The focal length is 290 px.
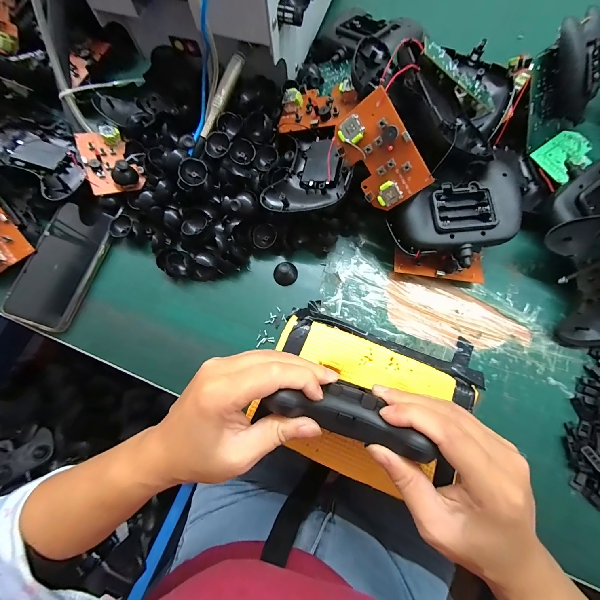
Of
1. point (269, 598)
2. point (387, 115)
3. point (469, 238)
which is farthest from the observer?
point (469, 238)

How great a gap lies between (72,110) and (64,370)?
656 millimetres

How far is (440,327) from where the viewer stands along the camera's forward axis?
0.306 meters

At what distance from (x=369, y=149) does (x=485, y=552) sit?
298mm

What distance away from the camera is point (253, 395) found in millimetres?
172

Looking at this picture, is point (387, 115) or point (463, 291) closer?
point (387, 115)

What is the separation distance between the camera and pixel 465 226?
27.7cm

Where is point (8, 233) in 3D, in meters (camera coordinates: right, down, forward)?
(-0.335, -0.076, 0.330)

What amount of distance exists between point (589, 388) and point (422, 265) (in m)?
0.196

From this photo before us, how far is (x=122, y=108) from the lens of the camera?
1.223ft

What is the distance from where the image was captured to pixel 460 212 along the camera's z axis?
28.4cm

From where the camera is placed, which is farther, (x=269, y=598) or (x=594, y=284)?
(x=594, y=284)

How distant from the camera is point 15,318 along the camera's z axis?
31.3 cm

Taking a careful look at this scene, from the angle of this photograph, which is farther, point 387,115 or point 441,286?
point 441,286

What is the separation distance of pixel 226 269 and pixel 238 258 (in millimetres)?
18

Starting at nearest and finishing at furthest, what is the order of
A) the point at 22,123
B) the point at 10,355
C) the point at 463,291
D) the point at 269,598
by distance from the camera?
the point at 269,598 → the point at 463,291 → the point at 22,123 → the point at 10,355

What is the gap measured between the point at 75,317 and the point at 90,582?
0.781 feet

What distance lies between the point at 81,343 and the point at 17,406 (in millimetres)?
640

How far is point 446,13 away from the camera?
1.440 feet

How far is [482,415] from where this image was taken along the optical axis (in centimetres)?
27.9

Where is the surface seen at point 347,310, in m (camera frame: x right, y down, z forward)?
(0.052, 0.011, 0.313)

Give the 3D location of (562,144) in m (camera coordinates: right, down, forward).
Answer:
(0.304, -0.180, 0.334)

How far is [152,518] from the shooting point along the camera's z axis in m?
0.662
